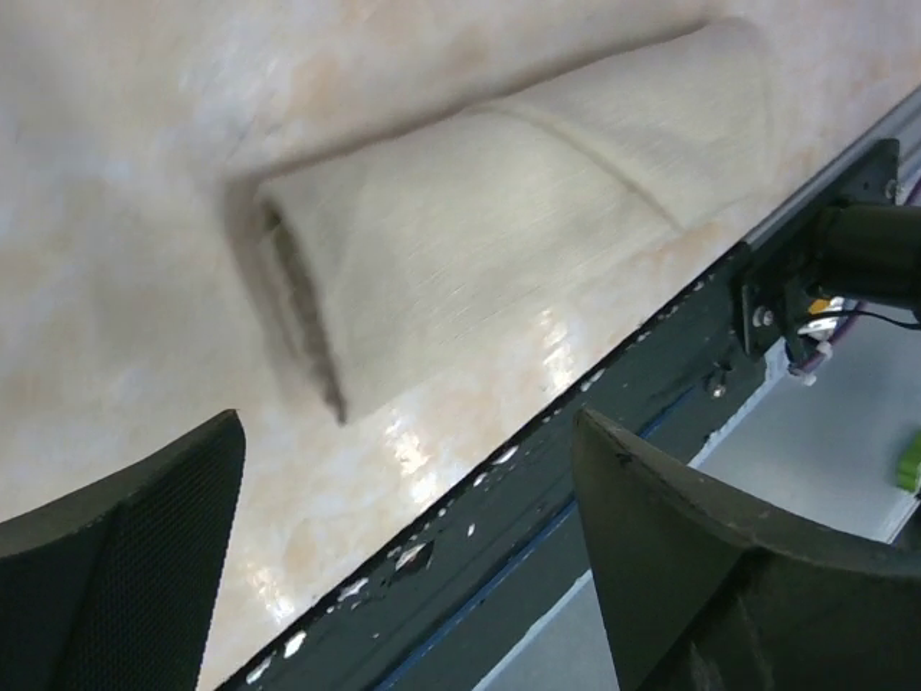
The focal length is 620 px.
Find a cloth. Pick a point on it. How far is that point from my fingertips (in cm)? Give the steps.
Where the fingertips would meet: at (407, 426), depth: about 14.9 cm
Cloth: at (445, 226), depth: about 20.6 cm
Forward = object depth - fingertip depth = 20.6 - 14.9 = 5.7 cm
Right of the fingertips: about 1.2 cm
Down from the fingertips: about -5.9 cm
Distance = sqrt(forward^2 + right^2 + down^2) = sqrt(5.7^2 + 1.2^2 + (-5.9)^2) = 8.3 cm
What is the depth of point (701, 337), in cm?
36.9
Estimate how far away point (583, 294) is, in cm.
29.9
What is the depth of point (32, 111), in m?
0.154
